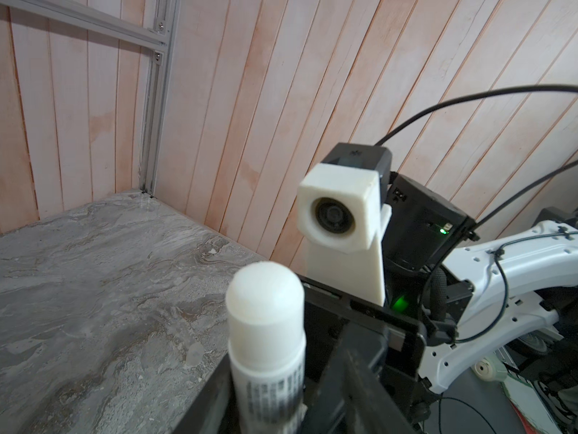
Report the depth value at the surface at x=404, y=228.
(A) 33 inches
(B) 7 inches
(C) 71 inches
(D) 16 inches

(B) 7 inches

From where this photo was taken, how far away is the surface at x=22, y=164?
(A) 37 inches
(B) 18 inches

(B) 18 inches

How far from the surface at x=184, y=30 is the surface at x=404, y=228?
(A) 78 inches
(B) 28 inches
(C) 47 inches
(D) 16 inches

(B) 28 inches

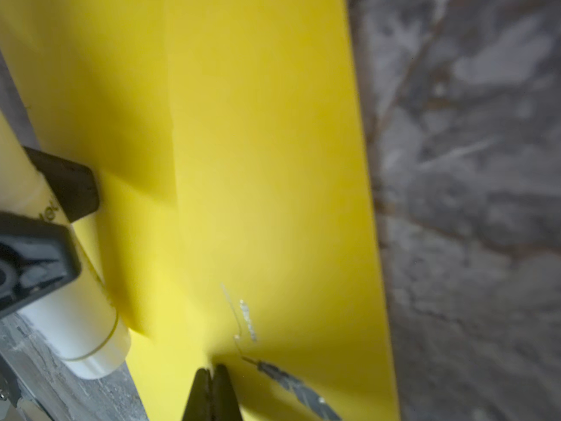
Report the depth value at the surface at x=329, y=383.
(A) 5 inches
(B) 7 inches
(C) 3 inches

(C) 3 inches

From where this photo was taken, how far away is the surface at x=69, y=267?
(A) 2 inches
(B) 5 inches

(A) 2 inches

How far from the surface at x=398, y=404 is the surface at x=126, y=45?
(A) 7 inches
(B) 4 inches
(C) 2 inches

(B) 4 inches

